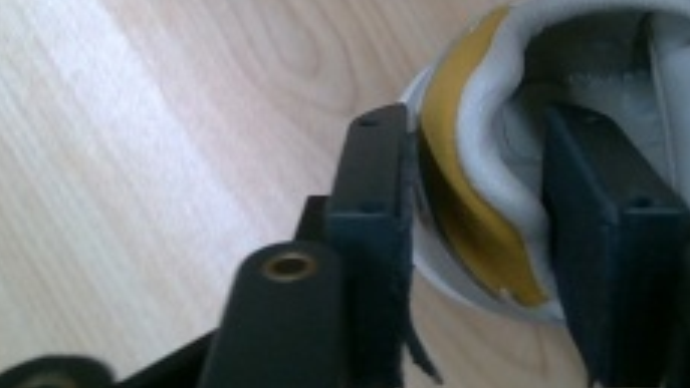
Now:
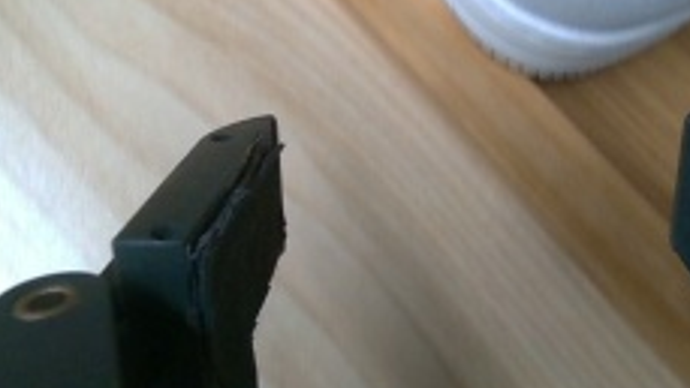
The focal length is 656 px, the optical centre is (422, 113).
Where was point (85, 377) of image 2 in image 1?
on the gripper
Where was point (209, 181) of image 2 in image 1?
on the gripper
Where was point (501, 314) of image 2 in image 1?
out of view
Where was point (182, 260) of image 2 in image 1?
on the gripper
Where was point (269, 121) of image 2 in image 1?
on the gripper
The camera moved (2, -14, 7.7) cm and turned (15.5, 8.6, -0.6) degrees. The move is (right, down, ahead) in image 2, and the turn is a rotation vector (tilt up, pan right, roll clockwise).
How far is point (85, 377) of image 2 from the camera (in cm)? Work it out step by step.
Same point in image 1: it moves with the camera, so can't triangulate
Depth by eye ≈ 5.4 cm
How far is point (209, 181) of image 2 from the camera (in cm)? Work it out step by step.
Same point in image 1: it moves with the camera, so can't triangulate
Depth by eye ≈ 7.8 cm
